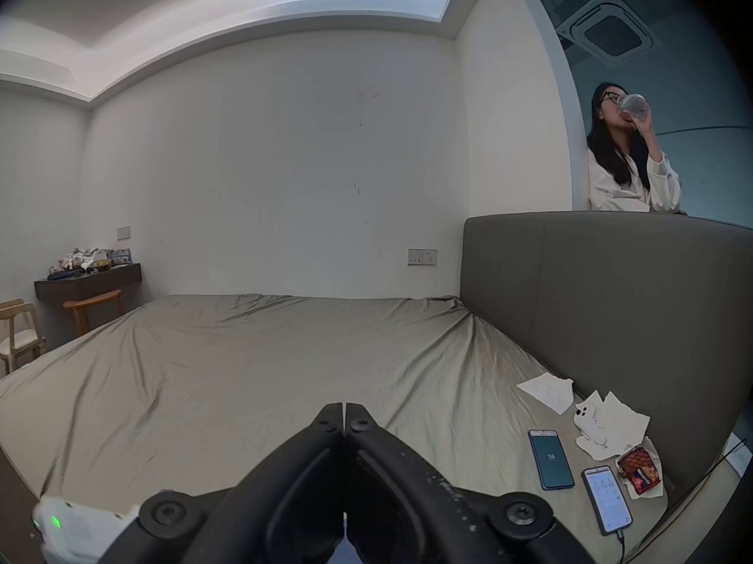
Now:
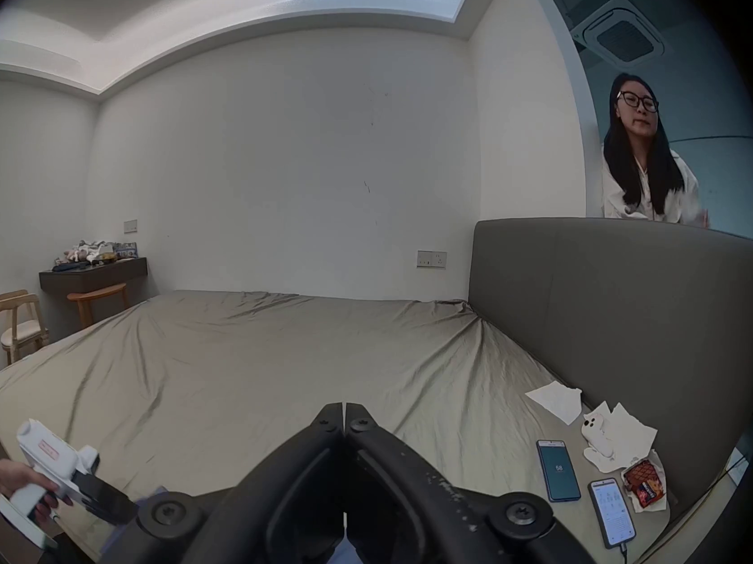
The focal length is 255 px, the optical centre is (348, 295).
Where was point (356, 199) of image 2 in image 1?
[346, 200]
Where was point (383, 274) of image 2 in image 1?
[374, 273]
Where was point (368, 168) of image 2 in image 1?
[357, 169]
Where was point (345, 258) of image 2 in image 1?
[336, 258]
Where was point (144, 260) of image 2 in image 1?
[138, 266]
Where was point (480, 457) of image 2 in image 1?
[472, 448]
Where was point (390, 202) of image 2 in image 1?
[380, 201]
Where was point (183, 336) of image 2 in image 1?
[179, 340]
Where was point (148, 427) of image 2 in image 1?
[148, 429]
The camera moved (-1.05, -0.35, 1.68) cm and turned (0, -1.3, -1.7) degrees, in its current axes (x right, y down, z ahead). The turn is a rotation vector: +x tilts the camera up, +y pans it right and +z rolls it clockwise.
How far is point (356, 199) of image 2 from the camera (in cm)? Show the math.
Same point in image 1: (346, 200)
Lens distortion: small
Without the rotation = (346, 200) rotated by (0, 1.3, 1.7) degrees = (355, 200)
Parallax in x = 355 - 356 = -1 px, too small to triangulate
Depth ≈ 136.9 cm
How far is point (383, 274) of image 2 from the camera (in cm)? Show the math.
Same point in image 1: (374, 273)
Lens distortion: small
Without the rotation = (374, 273) rotated by (0, 1.3, 1.7) degrees = (381, 274)
Parallax in x = 381 - 383 = -2 px, too small to triangulate
Depth ≈ 146.5 cm
